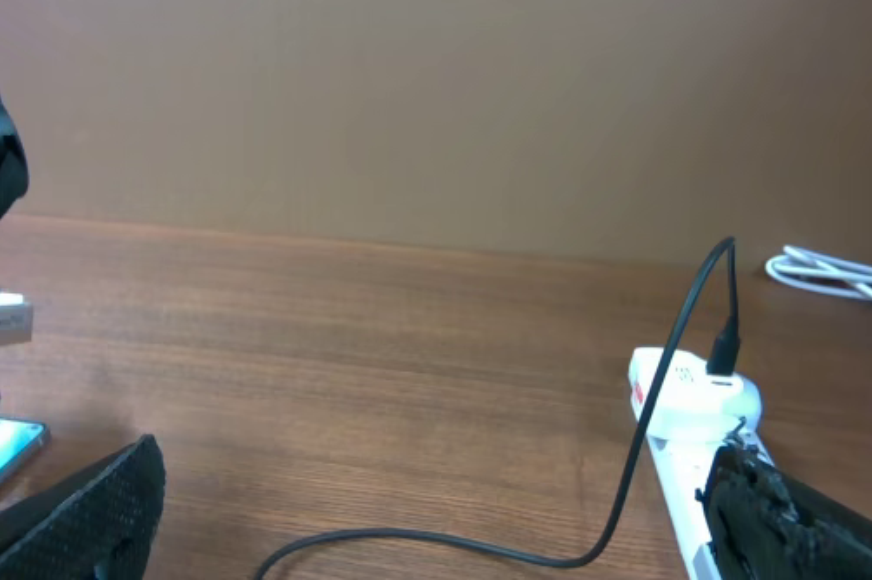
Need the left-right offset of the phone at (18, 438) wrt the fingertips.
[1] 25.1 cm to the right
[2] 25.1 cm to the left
2
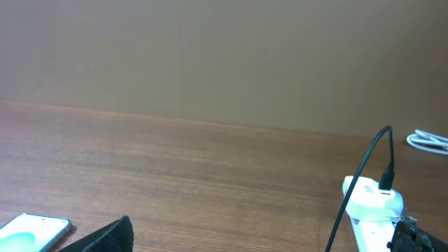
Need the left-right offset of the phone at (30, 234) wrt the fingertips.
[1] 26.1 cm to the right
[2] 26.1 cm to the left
2
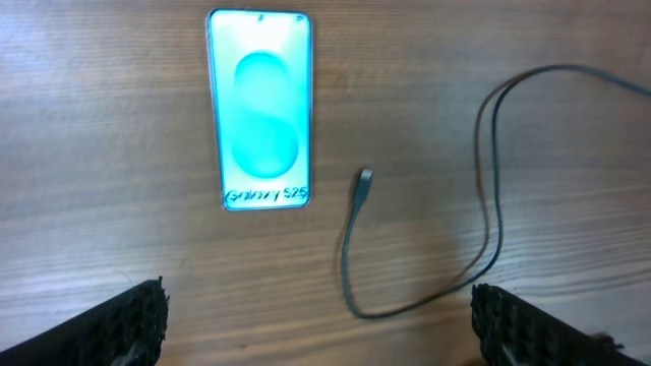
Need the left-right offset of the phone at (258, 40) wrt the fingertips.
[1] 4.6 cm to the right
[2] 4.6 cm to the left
2
